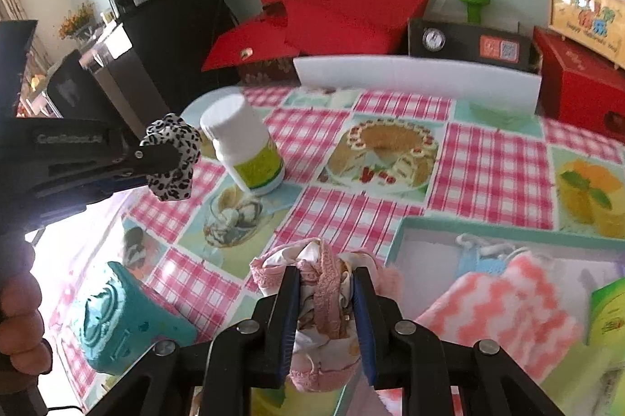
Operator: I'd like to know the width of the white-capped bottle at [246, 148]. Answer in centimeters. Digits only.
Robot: 5.5
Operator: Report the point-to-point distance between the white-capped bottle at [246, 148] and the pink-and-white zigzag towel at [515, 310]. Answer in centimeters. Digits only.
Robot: 24.0
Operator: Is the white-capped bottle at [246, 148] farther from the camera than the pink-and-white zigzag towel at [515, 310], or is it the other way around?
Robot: white-capped bottle
